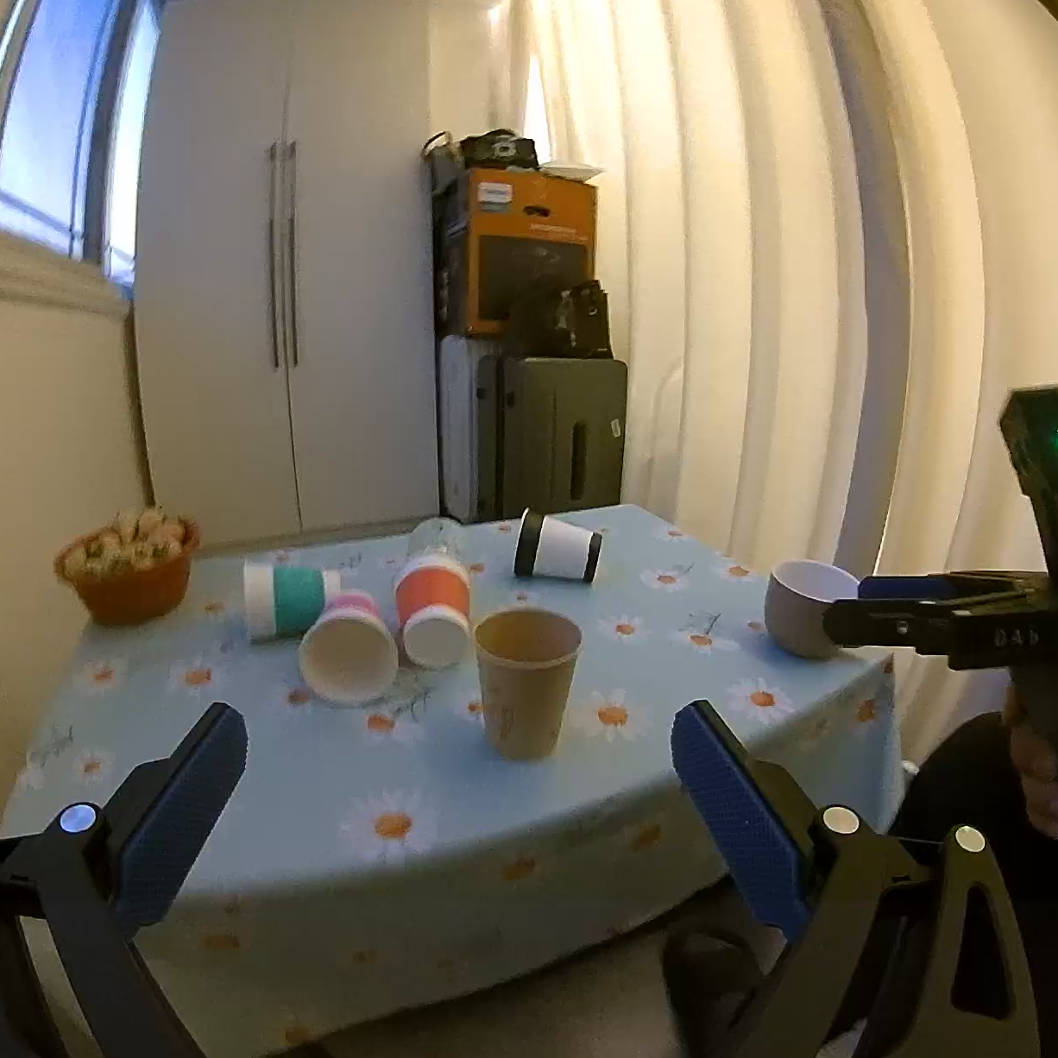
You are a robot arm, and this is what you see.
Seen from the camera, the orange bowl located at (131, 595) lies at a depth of 0.475 meters.
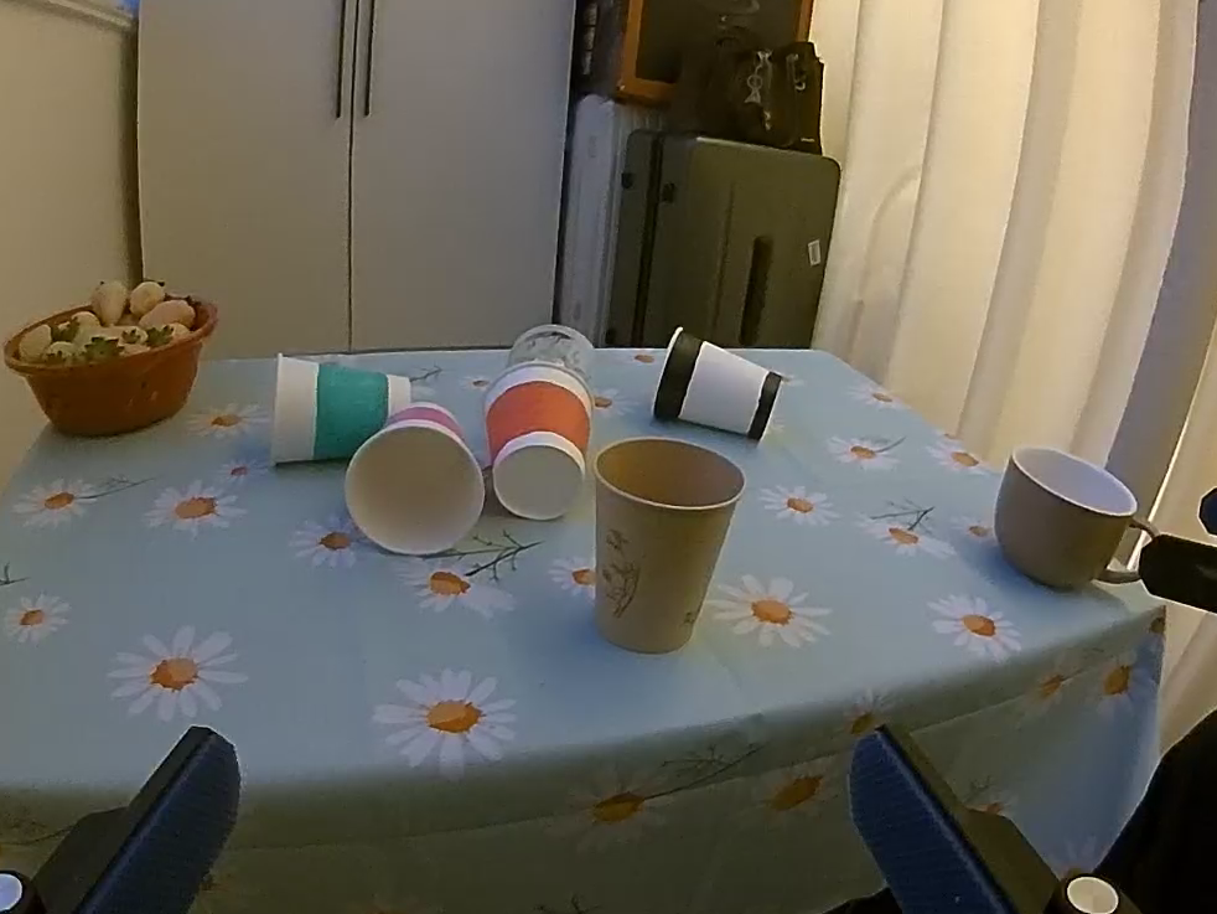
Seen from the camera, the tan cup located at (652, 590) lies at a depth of 0.343 meters.
